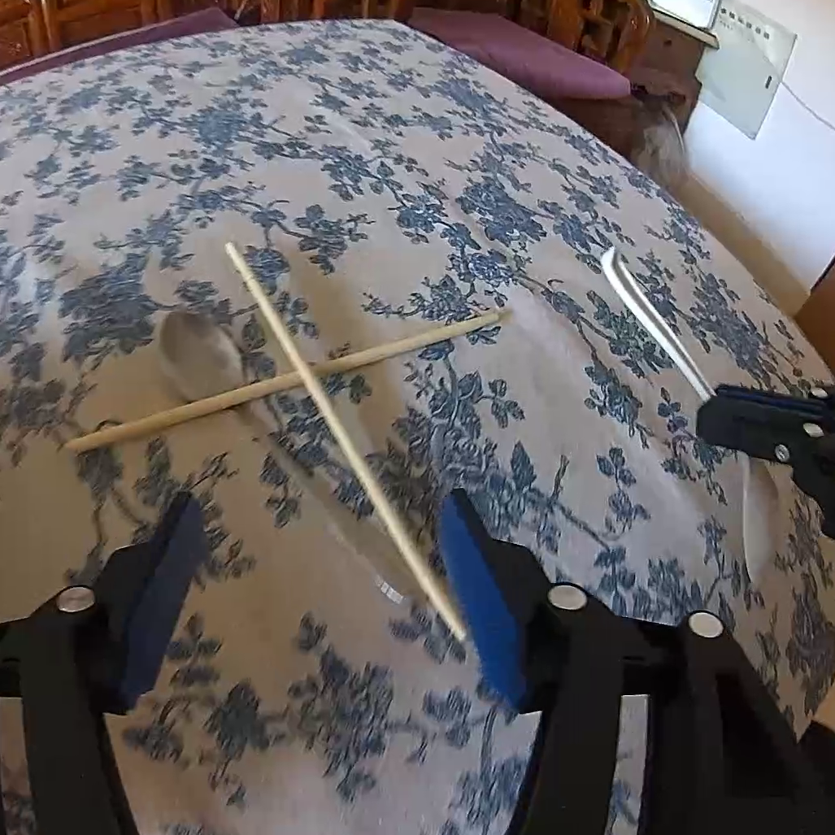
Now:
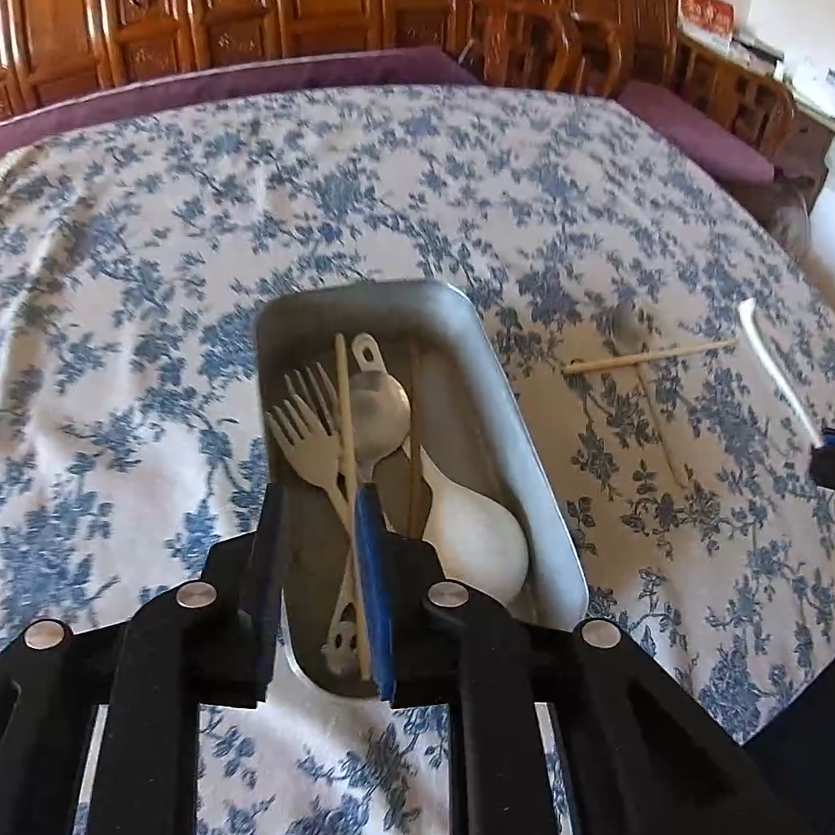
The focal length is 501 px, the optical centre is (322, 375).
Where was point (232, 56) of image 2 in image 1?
[0, 62]
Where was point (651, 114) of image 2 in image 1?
[470, 38]
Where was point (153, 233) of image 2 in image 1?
out of view
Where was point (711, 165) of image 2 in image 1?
[547, 83]
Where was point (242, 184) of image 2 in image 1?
out of view
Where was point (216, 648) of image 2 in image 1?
on the gripper
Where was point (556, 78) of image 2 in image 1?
[319, 7]
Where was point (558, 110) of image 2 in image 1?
[299, 36]
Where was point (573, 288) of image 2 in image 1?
[162, 283]
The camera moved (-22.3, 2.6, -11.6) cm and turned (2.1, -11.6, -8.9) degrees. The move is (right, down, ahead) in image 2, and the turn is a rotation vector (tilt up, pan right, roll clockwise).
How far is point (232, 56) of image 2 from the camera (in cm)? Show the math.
In image 1: (0, 62)
Lens distortion: too large to triangulate
Depth by eye ≈ 107.7 cm
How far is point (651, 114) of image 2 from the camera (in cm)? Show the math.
In image 1: (470, 38)
Lens distortion: too large to triangulate
Depth by eye ≈ 87.6 cm
